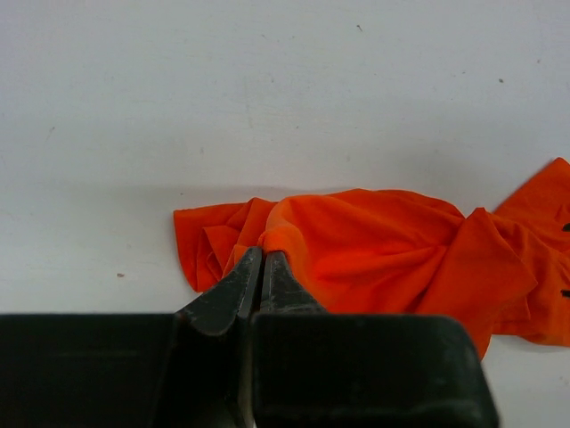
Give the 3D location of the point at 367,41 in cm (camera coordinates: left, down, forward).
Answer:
(-11.3, -22.3, 44.0)

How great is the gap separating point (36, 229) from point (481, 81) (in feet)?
1.820

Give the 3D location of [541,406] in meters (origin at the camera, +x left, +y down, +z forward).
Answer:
(-0.297, 0.213, 0.392)

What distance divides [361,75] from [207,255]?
28.6 cm

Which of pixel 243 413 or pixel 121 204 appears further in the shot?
pixel 121 204

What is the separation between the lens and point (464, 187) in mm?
426

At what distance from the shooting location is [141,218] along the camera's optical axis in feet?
1.177

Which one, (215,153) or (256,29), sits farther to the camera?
(256,29)

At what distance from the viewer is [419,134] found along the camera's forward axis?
16.87 inches

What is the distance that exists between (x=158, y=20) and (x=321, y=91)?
0.674 ft

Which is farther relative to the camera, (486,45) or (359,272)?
(486,45)

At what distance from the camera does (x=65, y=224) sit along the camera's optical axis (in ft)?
1.136

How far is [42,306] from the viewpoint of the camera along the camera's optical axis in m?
0.330

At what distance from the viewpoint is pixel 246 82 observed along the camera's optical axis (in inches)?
15.88

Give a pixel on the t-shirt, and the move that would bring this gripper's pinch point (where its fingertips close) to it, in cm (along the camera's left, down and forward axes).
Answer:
(356, 250), offset (-8.4, 1.6, 20.0)

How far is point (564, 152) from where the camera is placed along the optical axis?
1.509 feet

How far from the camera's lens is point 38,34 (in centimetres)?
37.5

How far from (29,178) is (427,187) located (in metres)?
0.435
